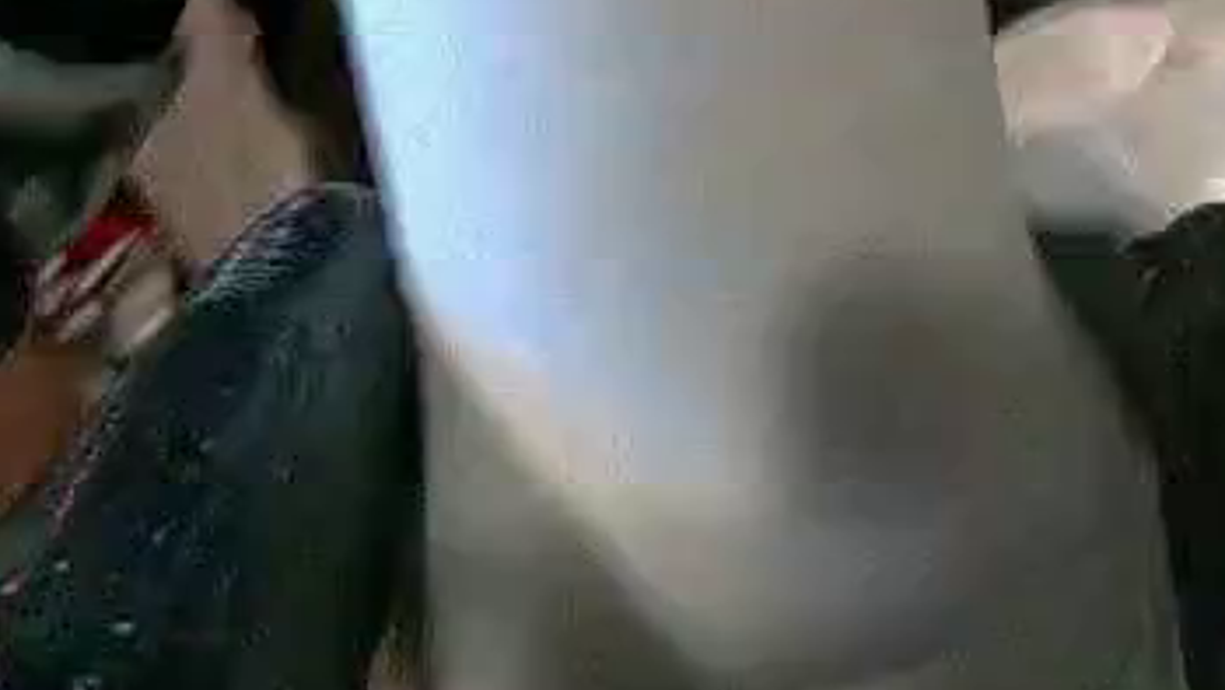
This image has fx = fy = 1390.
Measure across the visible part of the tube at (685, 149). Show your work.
Physical span ~ 3.8 cm
Edge pixels: (385, 197), (1000, 99)
Apparent span = sqrt((1000 - 385)**2 + (197 - 99)**2) = 623 px
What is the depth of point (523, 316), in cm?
8.0
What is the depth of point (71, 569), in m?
0.061
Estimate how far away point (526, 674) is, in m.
0.083
